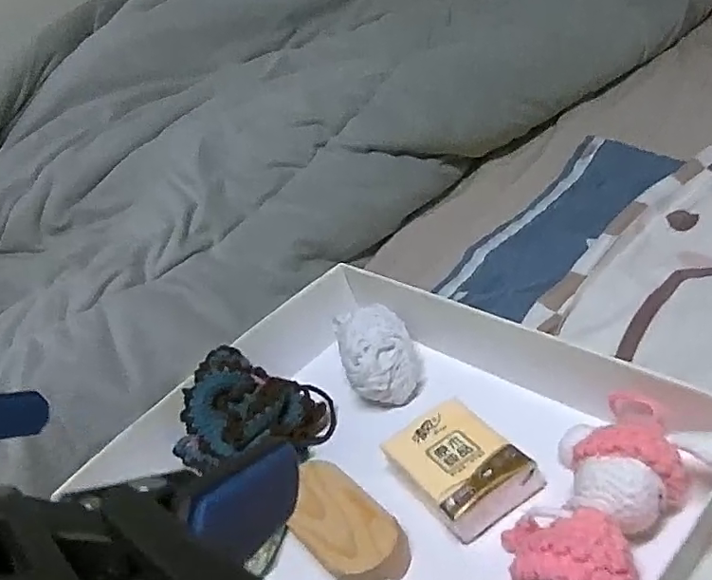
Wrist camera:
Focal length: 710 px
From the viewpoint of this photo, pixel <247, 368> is 422 mm away.
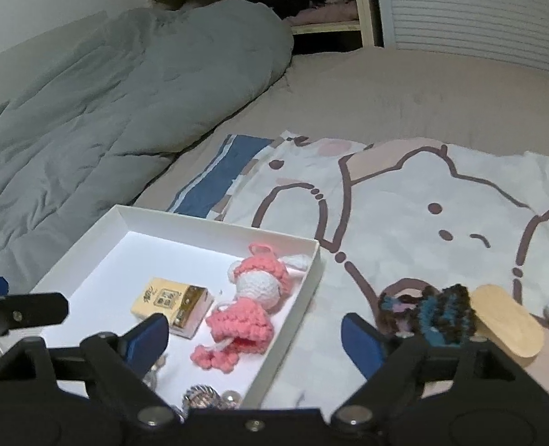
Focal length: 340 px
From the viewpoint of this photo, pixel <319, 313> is 320 mm away.
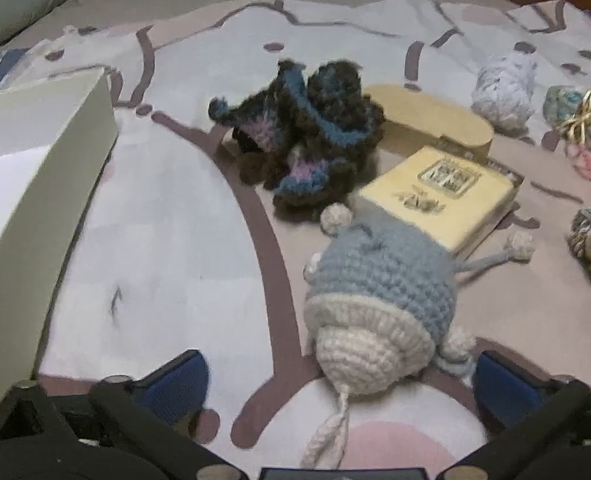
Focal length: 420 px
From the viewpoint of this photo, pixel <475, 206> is 169 mm away.
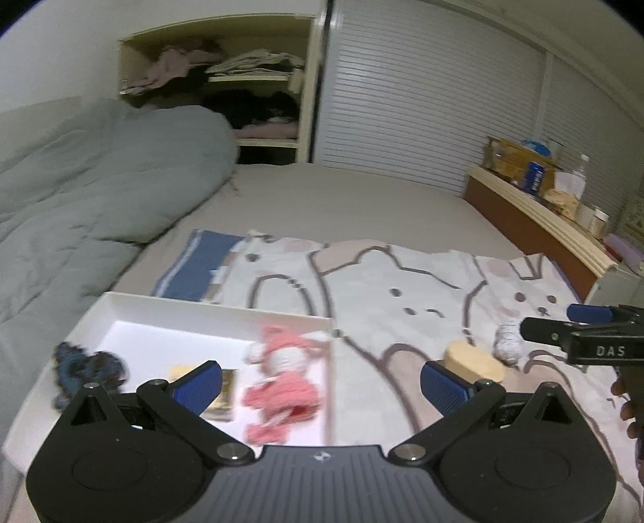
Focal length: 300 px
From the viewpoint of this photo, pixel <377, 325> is 407 mm away.
